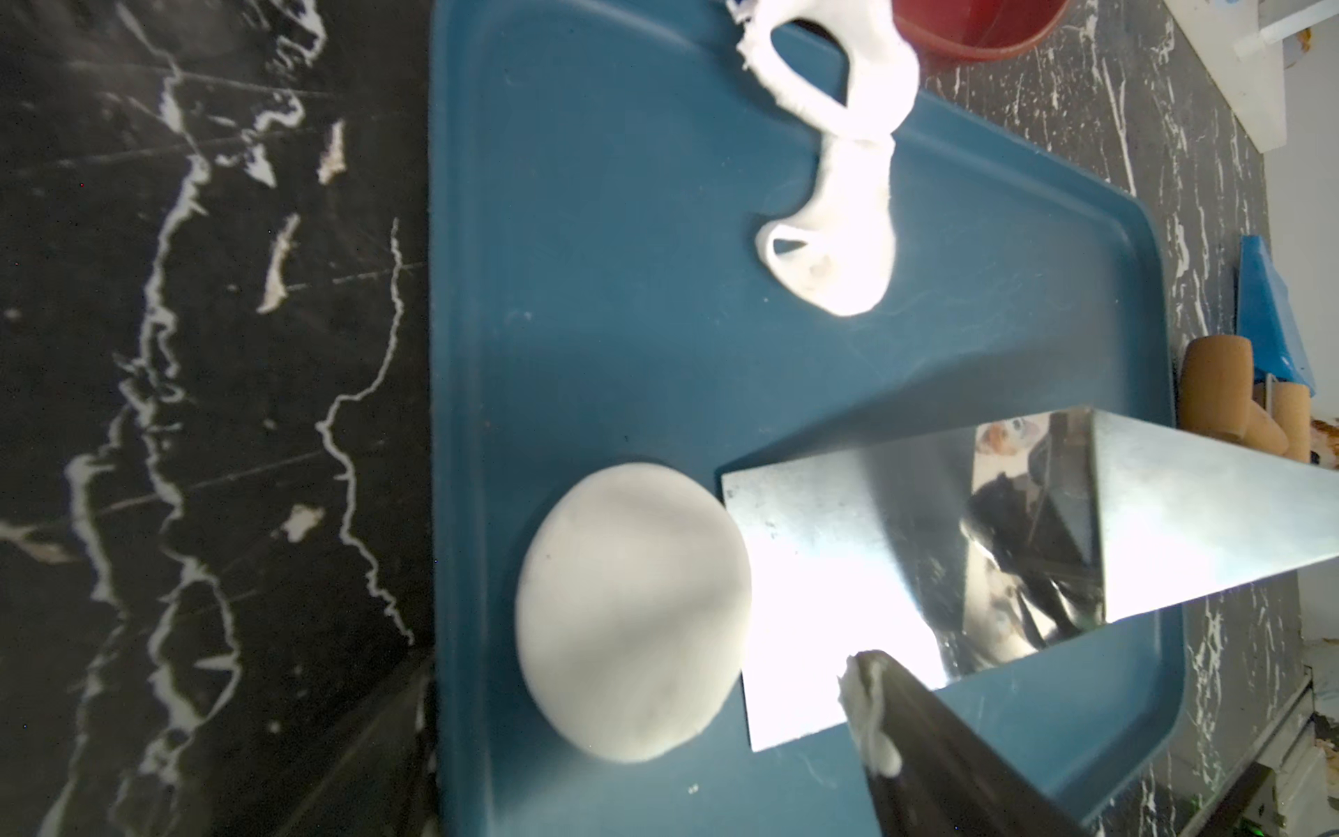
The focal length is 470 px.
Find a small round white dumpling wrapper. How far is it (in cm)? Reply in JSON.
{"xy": [634, 594], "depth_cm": 10.8}
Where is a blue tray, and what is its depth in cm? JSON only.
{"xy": [621, 338], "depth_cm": 11.9}
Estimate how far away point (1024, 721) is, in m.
0.20
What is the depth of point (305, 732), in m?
0.09
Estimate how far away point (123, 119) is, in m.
0.08
